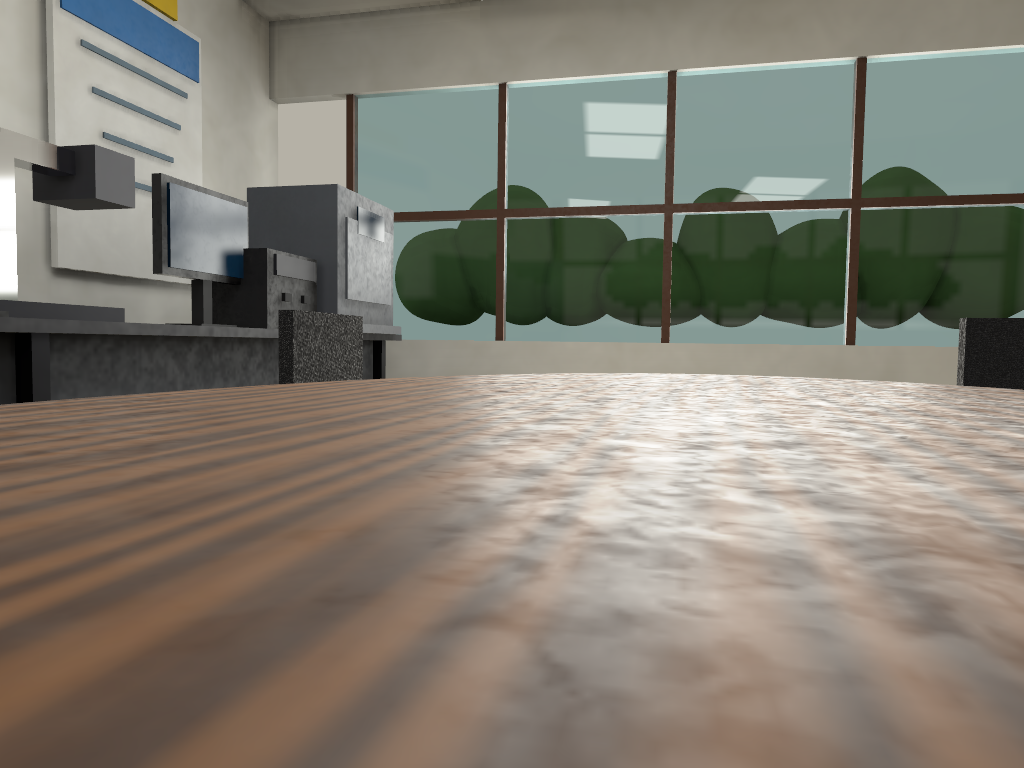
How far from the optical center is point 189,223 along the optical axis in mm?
2975

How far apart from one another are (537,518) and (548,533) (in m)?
0.03

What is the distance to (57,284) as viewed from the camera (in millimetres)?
3574

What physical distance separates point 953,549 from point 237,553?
0.30m

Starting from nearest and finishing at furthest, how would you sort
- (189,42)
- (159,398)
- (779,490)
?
1. (779,490)
2. (159,398)
3. (189,42)

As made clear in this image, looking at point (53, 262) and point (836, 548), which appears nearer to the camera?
point (836, 548)

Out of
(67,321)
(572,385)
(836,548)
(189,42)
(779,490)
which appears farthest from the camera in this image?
(189,42)

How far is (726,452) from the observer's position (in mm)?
575

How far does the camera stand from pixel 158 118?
13.480 feet

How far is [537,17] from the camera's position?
15.957ft

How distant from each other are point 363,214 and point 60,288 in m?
1.58

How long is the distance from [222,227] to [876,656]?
3.40 m

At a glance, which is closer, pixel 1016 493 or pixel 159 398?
pixel 1016 493

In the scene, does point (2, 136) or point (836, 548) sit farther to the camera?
point (2, 136)

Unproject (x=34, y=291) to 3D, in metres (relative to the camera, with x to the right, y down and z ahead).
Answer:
(-2.323, -0.450, 3.448)

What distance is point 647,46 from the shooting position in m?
4.71

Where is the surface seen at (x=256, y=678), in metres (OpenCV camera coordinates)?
(-0.064, 0.074, 0.179)

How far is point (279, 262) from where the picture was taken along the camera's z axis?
3.39 meters

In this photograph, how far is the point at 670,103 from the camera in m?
4.71

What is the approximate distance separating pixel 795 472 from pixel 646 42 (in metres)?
4.87

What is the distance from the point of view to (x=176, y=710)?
16.3cm

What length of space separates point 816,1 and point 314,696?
5333 millimetres

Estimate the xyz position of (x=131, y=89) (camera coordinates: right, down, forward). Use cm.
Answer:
(-210.8, -163.1, 392.6)
